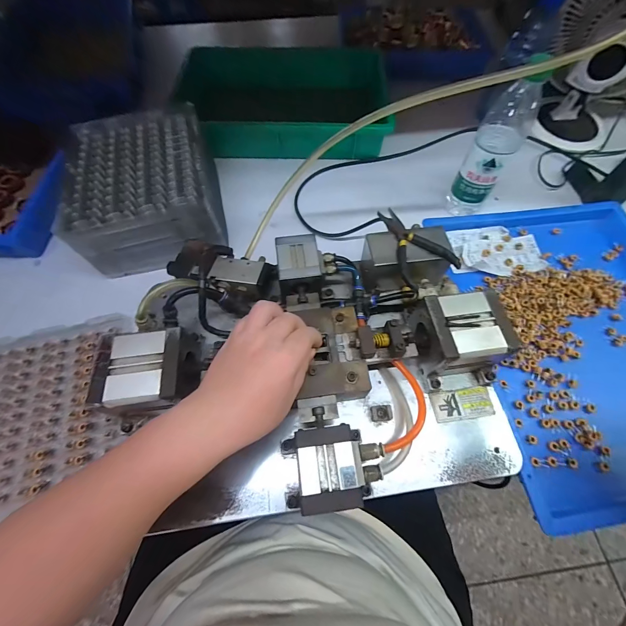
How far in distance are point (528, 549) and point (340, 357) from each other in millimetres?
1052

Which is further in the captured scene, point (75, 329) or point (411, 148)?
point (411, 148)

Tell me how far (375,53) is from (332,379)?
28.03 inches

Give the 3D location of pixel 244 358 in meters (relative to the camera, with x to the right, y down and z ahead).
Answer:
(-0.058, 0.039, 0.249)

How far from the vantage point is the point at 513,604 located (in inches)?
32.22

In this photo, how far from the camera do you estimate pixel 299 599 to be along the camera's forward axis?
244 millimetres

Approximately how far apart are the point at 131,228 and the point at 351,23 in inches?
30.75

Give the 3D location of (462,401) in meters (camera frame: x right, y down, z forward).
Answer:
(0.177, 0.104, 0.346)

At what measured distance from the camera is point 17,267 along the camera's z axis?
0.45 meters

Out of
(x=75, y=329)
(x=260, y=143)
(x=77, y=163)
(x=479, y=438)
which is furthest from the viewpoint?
(x=260, y=143)

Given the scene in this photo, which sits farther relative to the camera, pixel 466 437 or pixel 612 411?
pixel 612 411

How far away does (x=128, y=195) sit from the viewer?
415 mm

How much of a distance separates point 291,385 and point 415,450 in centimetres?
16.9

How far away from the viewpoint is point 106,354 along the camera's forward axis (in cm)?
29.1

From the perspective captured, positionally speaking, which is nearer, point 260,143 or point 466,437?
point 466,437

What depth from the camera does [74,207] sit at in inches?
16.39

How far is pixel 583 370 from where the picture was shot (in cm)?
39.6

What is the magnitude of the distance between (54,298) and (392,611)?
0.69m

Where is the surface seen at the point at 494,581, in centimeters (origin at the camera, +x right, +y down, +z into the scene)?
(52.2, 77.4, 84.2)

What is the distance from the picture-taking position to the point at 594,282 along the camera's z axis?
1.467 ft

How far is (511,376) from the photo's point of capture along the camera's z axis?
395 mm

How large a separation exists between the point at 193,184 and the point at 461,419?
471 mm

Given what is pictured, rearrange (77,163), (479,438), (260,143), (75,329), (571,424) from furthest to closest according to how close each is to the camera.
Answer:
1. (260,143)
2. (77,163)
3. (75,329)
4. (571,424)
5. (479,438)
